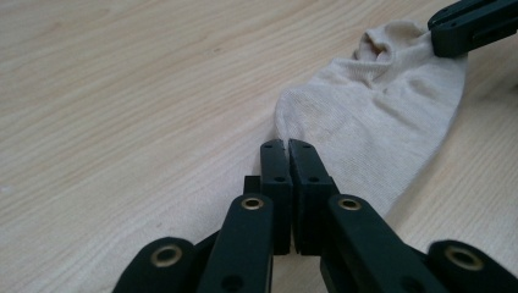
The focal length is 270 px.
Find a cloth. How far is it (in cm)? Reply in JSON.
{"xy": [372, 111], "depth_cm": 16.3}
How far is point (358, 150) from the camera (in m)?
0.131
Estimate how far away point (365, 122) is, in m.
0.154
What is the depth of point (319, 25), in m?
0.239
